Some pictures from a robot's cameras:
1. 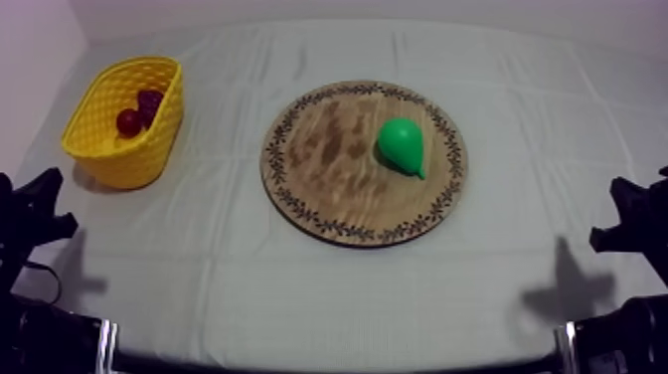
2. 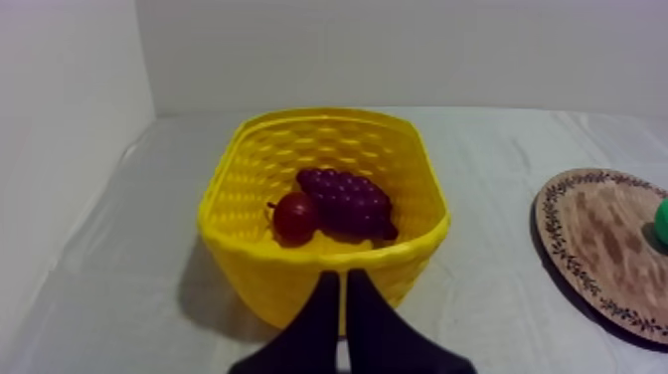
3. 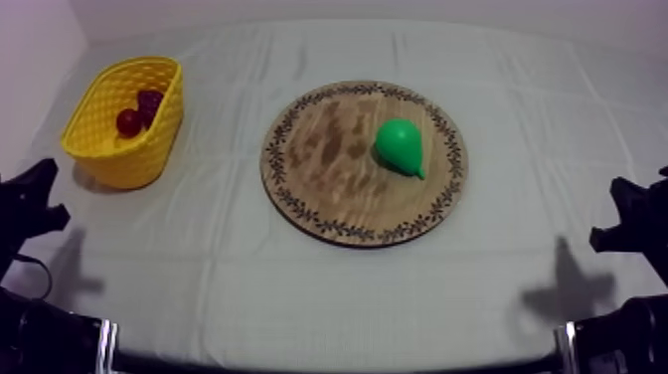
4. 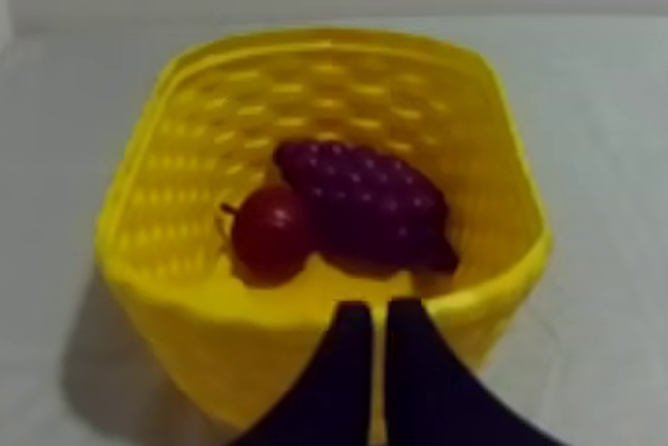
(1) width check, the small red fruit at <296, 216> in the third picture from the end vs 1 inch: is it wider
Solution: Yes
